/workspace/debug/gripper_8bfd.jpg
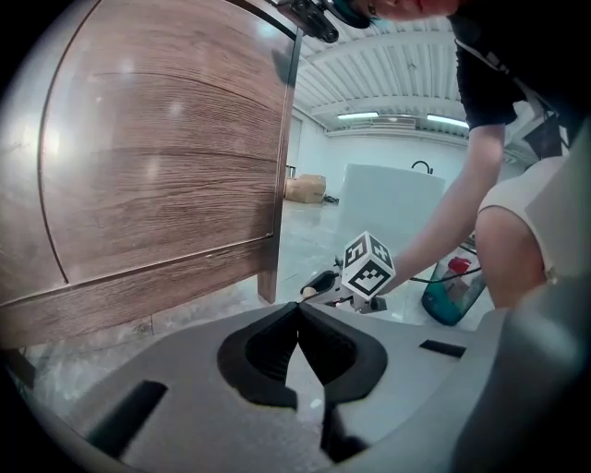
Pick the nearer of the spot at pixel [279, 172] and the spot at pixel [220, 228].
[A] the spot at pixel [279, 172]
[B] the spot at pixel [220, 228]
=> [B] the spot at pixel [220, 228]
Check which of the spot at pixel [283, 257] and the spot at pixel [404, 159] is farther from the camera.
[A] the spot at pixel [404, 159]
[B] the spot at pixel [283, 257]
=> [A] the spot at pixel [404, 159]
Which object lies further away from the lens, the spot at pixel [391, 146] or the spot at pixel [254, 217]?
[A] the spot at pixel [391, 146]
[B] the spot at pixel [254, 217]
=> [A] the spot at pixel [391, 146]
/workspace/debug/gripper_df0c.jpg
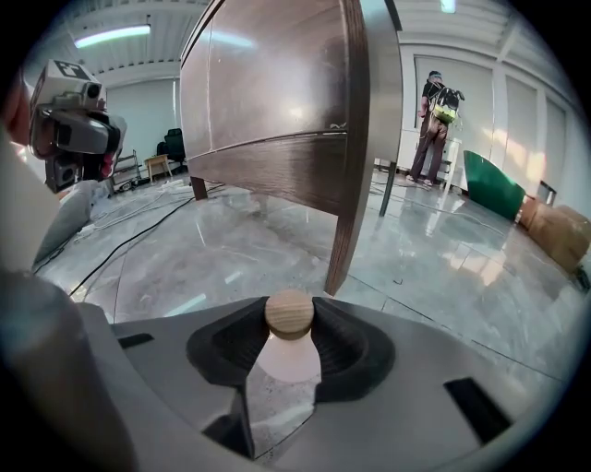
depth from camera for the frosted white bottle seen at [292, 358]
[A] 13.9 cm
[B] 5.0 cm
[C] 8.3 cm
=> [A] 13.9 cm
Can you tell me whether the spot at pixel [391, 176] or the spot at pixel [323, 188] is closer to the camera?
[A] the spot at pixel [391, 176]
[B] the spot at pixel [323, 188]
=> [B] the spot at pixel [323, 188]
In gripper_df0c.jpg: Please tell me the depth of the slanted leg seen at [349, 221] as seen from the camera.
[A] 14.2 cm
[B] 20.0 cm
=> [A] 14.2 cm
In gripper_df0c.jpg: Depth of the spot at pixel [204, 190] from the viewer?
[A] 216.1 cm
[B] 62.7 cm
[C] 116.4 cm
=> [B] 62.7 cm
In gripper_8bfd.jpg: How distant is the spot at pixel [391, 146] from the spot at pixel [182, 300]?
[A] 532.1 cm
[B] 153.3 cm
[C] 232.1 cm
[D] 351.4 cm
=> [A] 532.1 cm
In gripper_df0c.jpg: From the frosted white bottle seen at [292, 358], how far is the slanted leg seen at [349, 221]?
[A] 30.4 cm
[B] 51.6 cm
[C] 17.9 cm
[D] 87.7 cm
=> [C] 17.9 cm
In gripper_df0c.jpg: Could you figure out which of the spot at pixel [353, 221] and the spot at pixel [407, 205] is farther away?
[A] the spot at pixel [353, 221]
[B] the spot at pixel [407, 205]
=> [B] the spot at pixel [407, 205]
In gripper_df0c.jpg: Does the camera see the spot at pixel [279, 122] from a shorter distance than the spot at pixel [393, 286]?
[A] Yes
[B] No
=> [A] Yes
